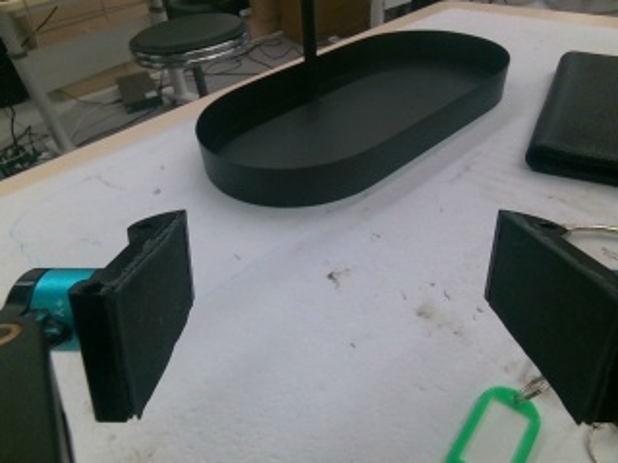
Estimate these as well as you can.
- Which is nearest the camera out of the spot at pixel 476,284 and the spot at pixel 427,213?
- the spot at pixel 476,284
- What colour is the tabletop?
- white
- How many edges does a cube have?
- A cube has twelve edges.
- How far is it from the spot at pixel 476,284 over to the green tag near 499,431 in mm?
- about 74mm
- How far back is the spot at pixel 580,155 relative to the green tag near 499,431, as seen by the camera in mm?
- about 106mm
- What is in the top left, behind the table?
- a round stool
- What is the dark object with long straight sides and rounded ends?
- a shallow oval tray
